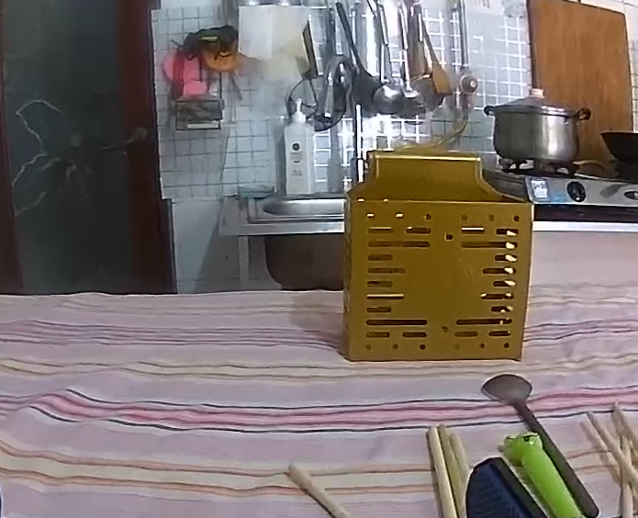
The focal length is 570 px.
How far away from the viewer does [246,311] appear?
0.554m

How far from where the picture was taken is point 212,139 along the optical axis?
1663mm

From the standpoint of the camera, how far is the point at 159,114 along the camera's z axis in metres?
1.634

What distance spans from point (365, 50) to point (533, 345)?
1323 mm

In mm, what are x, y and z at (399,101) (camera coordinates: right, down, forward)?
(244, -459, 1609)

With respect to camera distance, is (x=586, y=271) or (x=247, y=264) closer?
(x=247, y=264)

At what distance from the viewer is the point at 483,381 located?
1.321ft

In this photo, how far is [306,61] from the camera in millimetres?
1555

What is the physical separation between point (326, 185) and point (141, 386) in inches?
53.10

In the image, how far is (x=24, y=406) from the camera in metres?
0.335

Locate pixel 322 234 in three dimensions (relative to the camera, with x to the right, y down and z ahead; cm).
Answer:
(0.8, -5.0, 117.4)

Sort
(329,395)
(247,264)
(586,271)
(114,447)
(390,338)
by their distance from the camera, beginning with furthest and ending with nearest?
(586,271), (247,264), (390,338), (329,395), (114,447)

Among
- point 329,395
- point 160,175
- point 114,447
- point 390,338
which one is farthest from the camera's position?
point 160,175

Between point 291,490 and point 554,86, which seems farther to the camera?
point 554,86

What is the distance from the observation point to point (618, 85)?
1784mm

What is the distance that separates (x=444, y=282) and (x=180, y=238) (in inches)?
54.11

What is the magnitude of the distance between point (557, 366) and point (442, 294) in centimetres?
11.3

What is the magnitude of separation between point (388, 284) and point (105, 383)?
230 mm

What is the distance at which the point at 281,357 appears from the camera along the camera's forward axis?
17.45 inches

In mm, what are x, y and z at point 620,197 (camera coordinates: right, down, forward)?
(793, -174, 1334)

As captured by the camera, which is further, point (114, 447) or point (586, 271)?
point (586, 271)

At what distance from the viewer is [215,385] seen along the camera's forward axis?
39.4 centimetres

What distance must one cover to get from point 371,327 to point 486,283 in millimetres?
101
